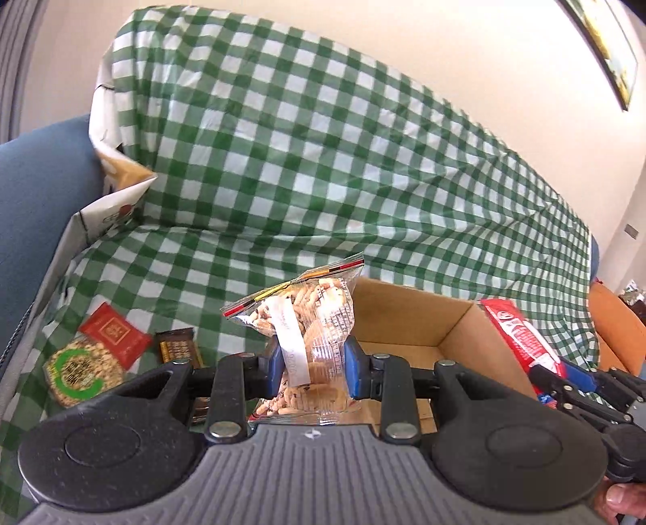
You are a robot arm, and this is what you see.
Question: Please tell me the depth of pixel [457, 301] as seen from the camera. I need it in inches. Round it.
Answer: Around 16in

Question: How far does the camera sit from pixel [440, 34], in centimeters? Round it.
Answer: Around 56cm

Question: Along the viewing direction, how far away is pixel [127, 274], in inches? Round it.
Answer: Around 14in

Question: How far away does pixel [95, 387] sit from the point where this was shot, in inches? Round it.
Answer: Around 8in

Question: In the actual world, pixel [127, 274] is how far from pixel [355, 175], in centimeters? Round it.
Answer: Around 42cm

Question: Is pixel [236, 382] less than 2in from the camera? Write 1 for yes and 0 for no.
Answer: 0

